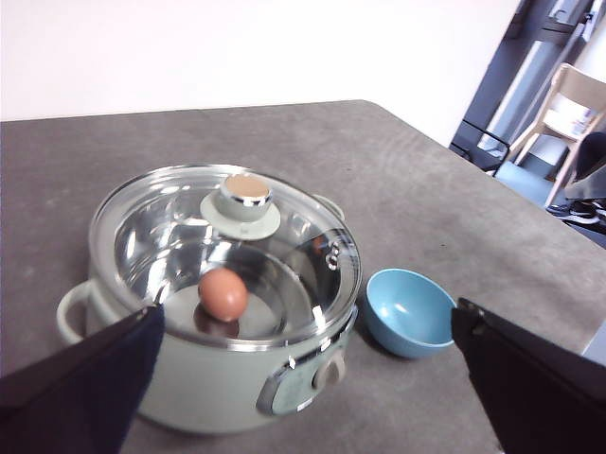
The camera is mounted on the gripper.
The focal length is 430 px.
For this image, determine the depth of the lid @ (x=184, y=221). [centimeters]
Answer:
Roughly 44.9 centimeters.
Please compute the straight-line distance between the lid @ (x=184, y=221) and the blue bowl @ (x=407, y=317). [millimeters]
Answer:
Roughly 297 millimeters in a straight line.
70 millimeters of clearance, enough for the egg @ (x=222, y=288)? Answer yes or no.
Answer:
Yes.
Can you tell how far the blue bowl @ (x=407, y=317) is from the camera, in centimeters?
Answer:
54.4 centimeters from the camera.
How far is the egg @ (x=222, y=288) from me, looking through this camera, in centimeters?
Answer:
Roughly 41.6 centimeters.
